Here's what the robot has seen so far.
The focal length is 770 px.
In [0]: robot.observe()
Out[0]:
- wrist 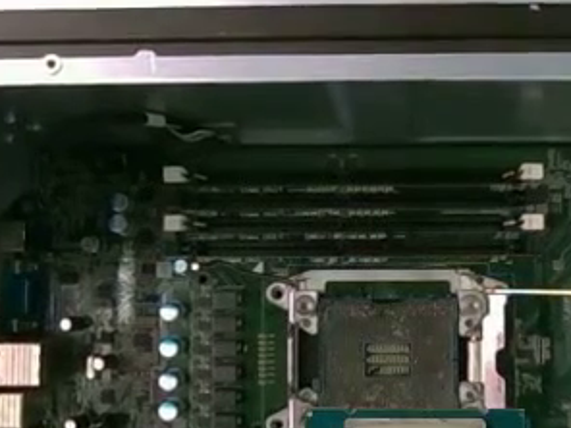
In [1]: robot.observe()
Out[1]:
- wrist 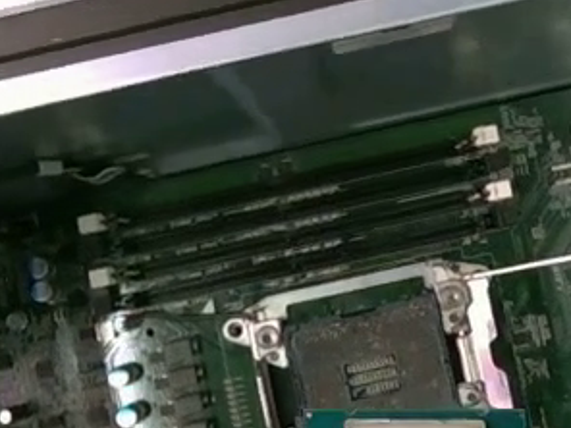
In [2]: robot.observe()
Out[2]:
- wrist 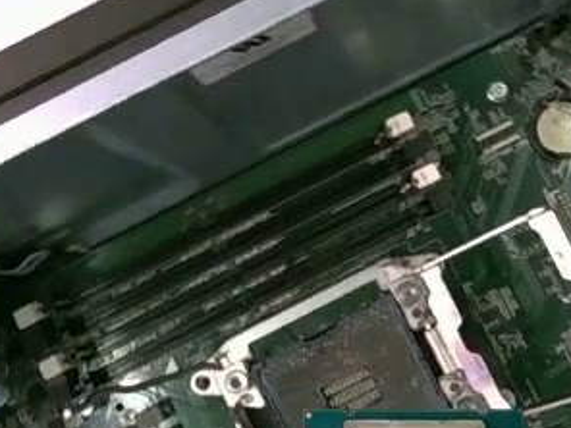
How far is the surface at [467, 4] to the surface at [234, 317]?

roughly 0.139 meters

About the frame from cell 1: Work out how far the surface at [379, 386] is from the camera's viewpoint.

roughly 0.282 meters

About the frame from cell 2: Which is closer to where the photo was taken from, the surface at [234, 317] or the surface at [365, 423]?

the surface at [365, 423]

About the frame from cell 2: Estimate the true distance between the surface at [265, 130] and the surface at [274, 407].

roughly 0.100 meters

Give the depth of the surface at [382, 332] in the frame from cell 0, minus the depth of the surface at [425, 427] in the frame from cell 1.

0.167 meters

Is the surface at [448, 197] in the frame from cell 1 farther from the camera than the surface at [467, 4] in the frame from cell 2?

yes

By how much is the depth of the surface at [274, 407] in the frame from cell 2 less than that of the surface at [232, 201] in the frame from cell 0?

0.056 meters

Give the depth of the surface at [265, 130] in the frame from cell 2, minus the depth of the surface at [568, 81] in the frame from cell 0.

0.075 meters

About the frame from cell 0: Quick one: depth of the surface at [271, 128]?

roughly 0.320 meters

